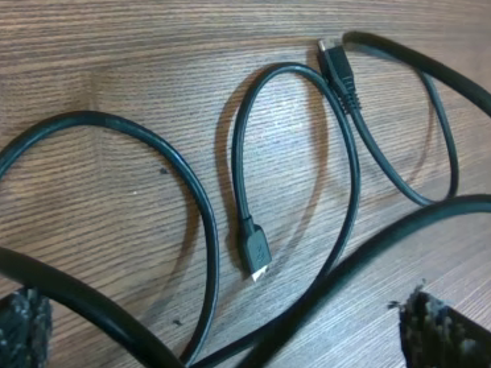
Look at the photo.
the small plug seen at (x=251, y=236) sideways distance from gripper:
0.010 m right
the small plug seen at (x=251, y=236) approach depth from the gripper tips:
0.103 m
